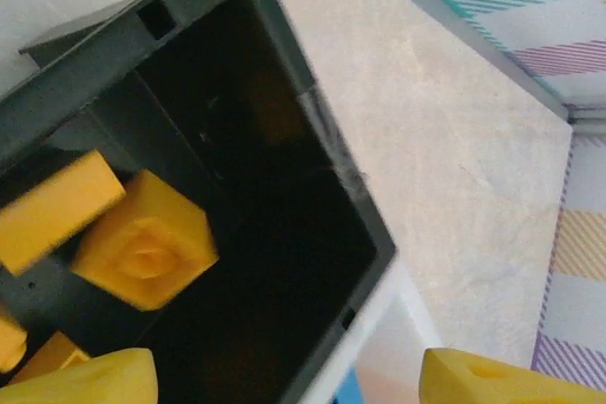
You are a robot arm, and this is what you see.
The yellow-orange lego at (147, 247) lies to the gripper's left.
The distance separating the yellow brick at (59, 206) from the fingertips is 8.2 centimeters.
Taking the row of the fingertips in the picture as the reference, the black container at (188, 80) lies above it.
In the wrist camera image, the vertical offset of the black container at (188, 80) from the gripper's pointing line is 3.9 centimeters up.
